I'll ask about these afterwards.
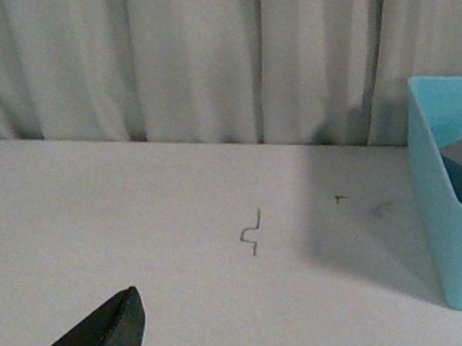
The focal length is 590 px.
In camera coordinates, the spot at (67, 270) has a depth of 52.6 centimeters.
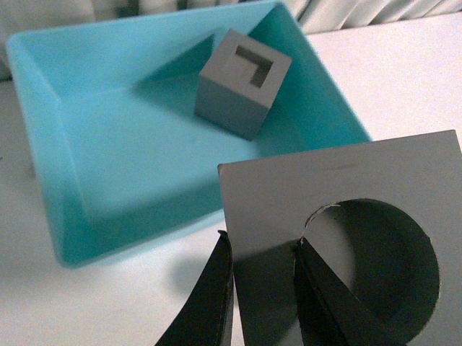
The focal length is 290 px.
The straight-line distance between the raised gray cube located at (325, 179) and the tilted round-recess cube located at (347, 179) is 0.8 centimeters.
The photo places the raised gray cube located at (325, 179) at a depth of 9.7 centimeters.
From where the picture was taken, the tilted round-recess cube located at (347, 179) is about 9.8 centimeters away.
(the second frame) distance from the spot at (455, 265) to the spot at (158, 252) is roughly 27.7 centimeters
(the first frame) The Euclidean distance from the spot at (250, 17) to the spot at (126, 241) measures 24.9 centimeters.
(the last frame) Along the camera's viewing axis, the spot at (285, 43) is 38.1 centimeters out.
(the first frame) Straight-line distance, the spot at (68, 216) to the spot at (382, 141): 33.9 centimeters.
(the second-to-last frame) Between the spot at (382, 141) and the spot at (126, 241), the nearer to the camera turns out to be the spot at (126, 241).
